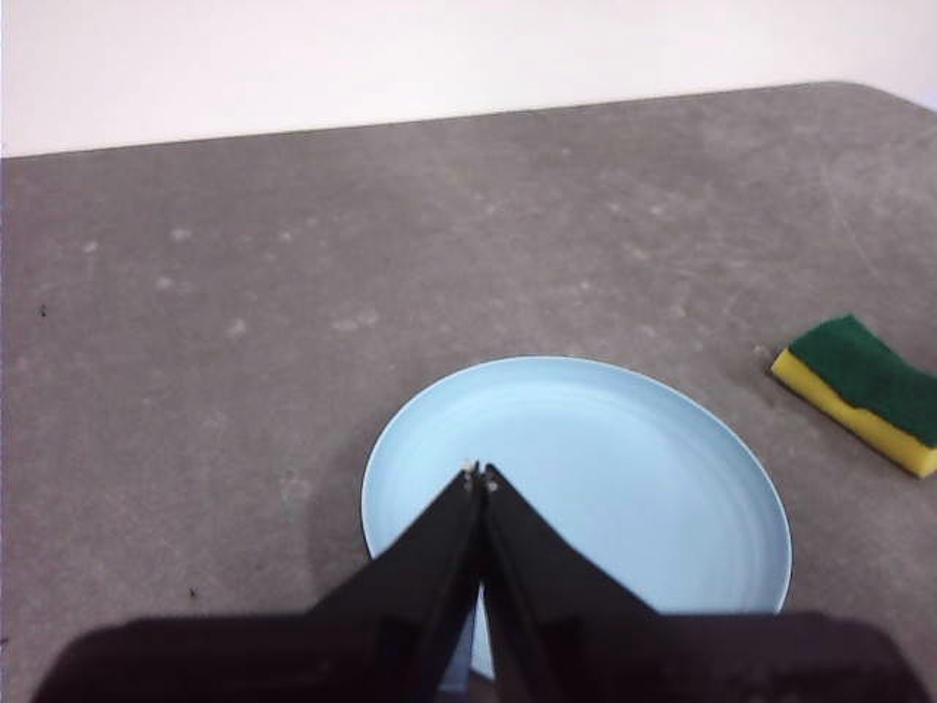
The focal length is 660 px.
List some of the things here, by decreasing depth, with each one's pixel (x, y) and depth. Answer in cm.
green and yellow sponge: [838, 366], 41.1 cm
light blue plate: [643, 481], 36.1 cm

